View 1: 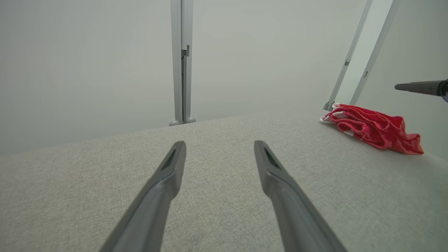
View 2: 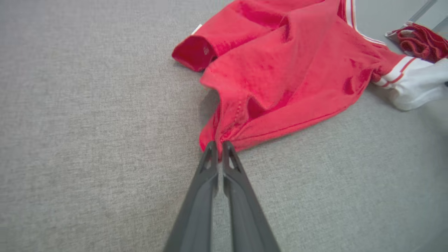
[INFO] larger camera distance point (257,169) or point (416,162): Point (416,162)
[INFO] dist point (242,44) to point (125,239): 16.6 cm
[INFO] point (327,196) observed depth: 14.8 cm
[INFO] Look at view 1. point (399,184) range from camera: 24.4 cm
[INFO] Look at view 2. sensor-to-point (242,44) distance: 14.9 cm
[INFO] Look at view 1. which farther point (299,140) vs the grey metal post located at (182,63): The grey metal post located at (182,63)
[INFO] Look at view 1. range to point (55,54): 39.5 cm
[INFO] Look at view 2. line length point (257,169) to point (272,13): 18.0 cm
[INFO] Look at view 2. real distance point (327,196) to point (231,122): 11.1 cm
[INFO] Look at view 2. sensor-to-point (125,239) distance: 10.3 cm
